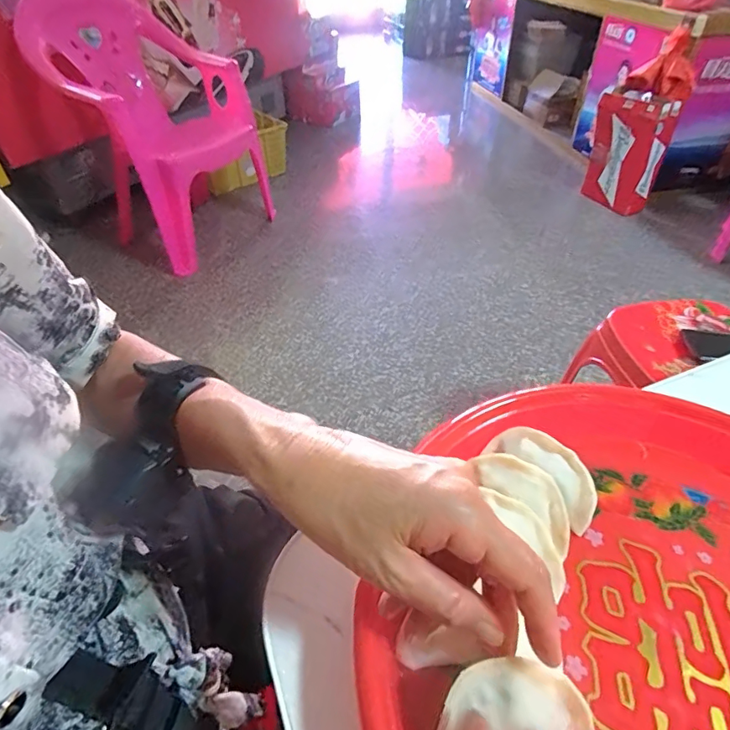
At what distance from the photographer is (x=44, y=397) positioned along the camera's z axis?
20.8 cm

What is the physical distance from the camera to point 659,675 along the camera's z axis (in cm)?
24.7

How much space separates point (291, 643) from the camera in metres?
0.264

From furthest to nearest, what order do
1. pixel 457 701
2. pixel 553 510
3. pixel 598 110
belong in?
1. pixel 598 110
2. pixel 553 510
3. pixel 457 701

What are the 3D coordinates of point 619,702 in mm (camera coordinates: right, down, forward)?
(123, 162, 240)

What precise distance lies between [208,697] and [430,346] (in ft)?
3.766

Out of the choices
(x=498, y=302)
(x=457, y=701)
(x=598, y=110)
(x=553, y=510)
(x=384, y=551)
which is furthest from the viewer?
(x=598, y=110)

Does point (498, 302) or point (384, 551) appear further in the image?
point (498, 302)

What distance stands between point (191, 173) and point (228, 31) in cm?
66.3

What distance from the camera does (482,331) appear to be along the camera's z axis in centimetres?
141.8

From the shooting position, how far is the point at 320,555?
0.943 ft

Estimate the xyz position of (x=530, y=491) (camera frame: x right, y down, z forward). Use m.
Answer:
(0.102, 0.077, 0.296)

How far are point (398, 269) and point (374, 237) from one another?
0.235 m

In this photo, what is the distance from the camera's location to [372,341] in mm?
1402

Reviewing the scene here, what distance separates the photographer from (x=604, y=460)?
0.334 meters

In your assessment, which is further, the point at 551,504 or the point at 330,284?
the point at 330,284

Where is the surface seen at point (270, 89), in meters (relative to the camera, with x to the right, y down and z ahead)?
(-0.448, -1.309, 2.154)

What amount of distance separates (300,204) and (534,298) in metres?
1.147

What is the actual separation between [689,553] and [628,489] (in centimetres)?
4.6

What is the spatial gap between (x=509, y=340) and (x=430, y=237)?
60.7 cm

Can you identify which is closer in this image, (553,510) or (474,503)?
(474,503)

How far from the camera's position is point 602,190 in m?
1.946

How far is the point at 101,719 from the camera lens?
0.841 ft
